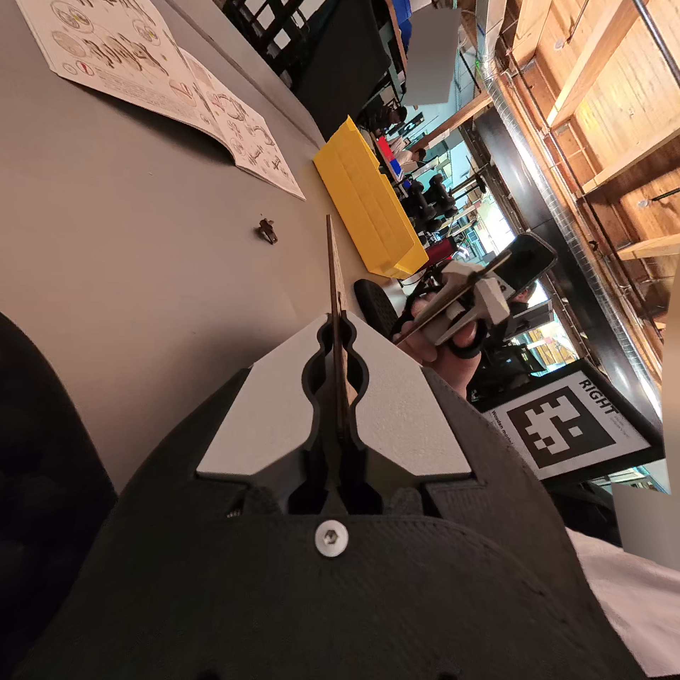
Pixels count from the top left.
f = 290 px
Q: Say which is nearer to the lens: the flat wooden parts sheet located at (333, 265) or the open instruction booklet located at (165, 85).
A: the flat wooden parts sheet
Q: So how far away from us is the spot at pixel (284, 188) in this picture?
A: approx. 0.384 metres
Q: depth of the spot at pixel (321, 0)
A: approx. 3.424 metres
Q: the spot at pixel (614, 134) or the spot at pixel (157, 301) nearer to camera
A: the spot at pixel (157, 301)
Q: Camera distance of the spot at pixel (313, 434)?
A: approx. 0.073 metres
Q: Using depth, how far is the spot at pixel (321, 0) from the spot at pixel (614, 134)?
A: approx. 4.325 metres
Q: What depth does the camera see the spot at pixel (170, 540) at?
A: approx. 0.053 metres
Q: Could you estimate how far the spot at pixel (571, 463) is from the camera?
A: approx. 0.607 metres
